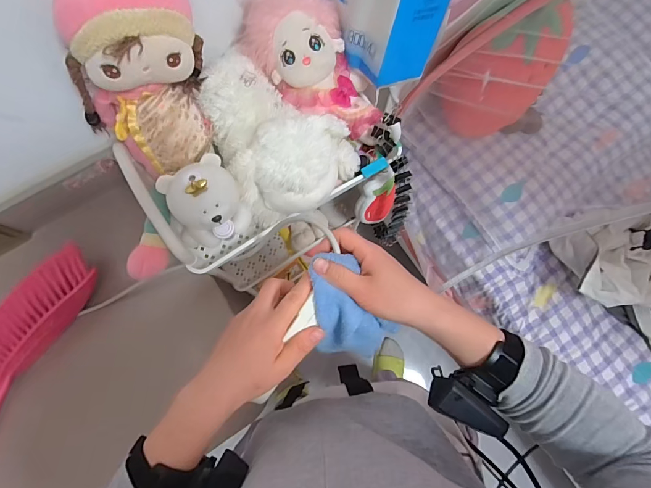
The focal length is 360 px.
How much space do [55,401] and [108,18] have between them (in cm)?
59.9

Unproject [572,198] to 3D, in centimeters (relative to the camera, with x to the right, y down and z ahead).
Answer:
(62.0, -11.5, 87.1)

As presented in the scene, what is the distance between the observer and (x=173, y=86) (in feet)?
1.493

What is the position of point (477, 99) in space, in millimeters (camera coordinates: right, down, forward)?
(319, -303, 726)

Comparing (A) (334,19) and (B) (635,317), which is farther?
(B) (635,317)

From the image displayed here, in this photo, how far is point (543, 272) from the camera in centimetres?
85.0

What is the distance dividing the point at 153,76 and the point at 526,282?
858mm

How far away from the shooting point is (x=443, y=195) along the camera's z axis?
88.9 cm

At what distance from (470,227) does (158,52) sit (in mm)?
749

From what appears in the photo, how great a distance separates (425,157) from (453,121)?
11.4 cm

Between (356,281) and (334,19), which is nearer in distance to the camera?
(356,281)

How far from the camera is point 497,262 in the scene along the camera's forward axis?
2.792ft

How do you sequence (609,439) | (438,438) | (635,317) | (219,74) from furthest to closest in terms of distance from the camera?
(635,317)
(219,74)
(438,438)
(609,439)

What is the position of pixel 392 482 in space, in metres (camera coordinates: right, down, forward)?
(0.046, 0.163, 0.247)

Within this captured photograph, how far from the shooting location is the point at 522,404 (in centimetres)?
30.6

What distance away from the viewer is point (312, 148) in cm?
42.9

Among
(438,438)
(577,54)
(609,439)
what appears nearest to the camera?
(609,439)

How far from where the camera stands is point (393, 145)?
1.695 ft

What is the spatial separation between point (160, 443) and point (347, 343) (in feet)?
0.623

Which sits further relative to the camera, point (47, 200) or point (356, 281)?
point (47, 200)

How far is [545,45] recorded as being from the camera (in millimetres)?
686

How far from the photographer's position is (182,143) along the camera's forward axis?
0.473 meters

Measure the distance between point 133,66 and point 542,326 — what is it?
931 millimetres
